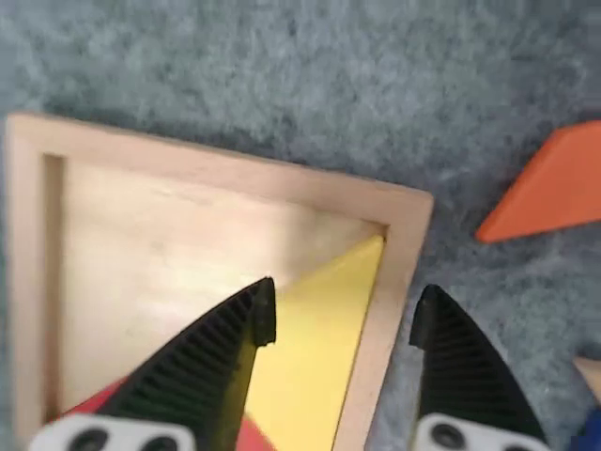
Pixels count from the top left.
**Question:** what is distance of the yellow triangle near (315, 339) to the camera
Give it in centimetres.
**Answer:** 13.6

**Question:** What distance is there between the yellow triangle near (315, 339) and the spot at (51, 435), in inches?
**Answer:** 3.2

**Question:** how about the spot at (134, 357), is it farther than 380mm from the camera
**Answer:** nope

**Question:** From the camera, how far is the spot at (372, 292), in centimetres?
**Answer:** 12.9

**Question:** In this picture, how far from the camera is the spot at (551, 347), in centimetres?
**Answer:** 13.5

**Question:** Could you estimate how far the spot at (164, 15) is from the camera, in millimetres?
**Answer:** 126

